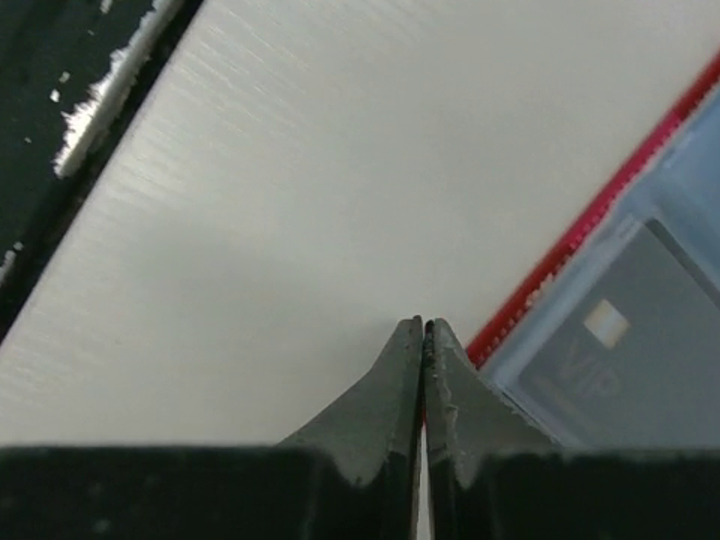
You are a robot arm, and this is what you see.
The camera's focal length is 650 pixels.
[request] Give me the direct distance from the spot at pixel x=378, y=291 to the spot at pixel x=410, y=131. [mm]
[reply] 38 millimeters.
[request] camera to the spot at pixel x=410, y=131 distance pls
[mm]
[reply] 147 millimeters.
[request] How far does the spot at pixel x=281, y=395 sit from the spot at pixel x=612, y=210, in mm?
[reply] 93 millimeters.
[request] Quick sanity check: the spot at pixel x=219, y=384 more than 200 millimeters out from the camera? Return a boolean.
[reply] False
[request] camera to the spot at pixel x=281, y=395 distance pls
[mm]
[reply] 157 millimeters.
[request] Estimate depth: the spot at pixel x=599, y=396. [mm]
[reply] 160 millimeters.
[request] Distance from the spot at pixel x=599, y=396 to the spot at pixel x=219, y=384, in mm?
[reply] 93 millimeters.
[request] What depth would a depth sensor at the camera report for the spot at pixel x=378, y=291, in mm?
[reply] 155 millimeters.
